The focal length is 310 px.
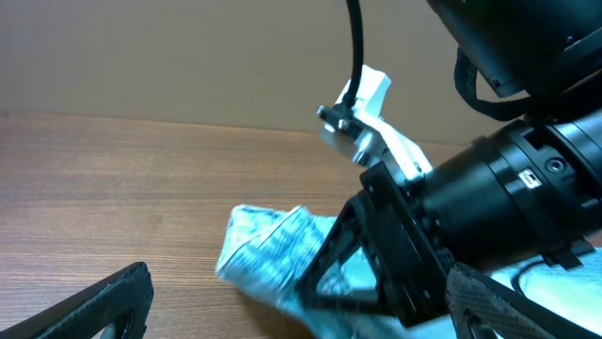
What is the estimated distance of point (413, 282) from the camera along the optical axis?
0.408 feet

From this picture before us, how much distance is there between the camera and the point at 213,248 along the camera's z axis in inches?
12.89

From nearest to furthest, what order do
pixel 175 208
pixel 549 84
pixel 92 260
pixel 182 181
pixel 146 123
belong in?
1. pixel 549 84
2. pixel 92 260
3. pixel 175 208
4. pixel 182 181
5. pixel 146 123

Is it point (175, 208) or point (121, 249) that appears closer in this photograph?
point (121, 249)

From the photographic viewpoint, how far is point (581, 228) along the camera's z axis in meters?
0.117

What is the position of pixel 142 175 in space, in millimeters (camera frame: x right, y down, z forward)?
(-220, 7, 420)

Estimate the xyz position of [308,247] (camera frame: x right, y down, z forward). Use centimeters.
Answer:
(0.5, 5.1, 20.3)

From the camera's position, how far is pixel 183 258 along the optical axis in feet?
1.020

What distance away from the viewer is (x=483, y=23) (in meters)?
0.118

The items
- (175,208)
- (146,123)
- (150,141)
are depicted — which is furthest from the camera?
(146,123)

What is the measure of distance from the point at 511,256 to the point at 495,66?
8.0 centimetres

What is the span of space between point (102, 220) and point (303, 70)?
1.285 feet

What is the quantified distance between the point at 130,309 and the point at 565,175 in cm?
15.7

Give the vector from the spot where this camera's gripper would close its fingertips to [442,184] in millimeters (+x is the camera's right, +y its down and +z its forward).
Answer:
(67, -28, 46)

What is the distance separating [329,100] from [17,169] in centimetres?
48.7

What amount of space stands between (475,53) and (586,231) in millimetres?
83

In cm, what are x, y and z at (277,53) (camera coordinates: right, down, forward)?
(-4.1, -20.5, 53.1)

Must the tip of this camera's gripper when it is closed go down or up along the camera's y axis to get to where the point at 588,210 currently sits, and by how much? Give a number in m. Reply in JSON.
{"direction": "up", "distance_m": 0.019}

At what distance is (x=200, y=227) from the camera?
1.152 feet

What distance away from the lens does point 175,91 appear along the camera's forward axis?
0.548 m

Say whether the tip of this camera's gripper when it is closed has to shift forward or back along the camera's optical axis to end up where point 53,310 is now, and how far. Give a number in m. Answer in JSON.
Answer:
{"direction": "back", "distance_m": 0.031}

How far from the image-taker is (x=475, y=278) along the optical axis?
0.081 meters

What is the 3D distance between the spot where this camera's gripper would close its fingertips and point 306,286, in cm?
10.1

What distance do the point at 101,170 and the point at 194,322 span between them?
0.905 feet

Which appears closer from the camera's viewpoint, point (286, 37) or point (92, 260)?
point (92, 260)

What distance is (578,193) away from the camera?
4.51 inches

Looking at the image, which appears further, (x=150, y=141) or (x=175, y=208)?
(x=150, y=141)
